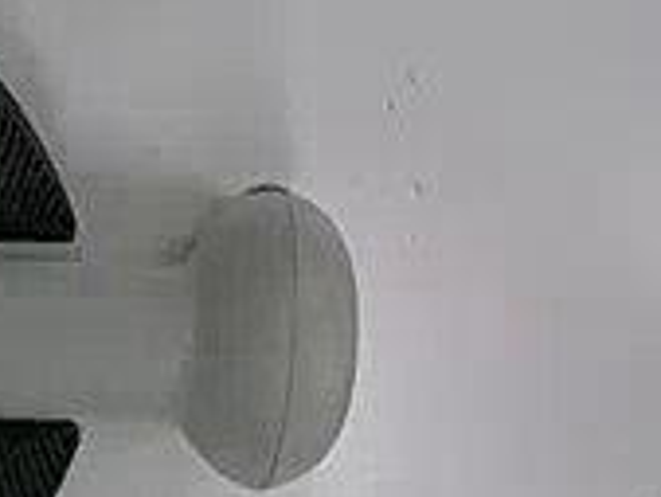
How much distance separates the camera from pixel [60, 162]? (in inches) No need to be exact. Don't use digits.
eight inches
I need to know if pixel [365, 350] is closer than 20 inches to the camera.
yes
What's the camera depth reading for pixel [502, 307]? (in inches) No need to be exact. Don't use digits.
twelve inches
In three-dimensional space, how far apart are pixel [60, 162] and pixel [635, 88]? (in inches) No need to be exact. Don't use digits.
ten inches
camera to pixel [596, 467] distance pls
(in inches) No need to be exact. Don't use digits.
fourteen inches
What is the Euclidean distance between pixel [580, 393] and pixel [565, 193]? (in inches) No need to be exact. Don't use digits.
three inches
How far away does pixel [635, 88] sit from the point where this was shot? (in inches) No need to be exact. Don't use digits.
fourteen inches
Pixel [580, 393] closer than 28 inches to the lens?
yes
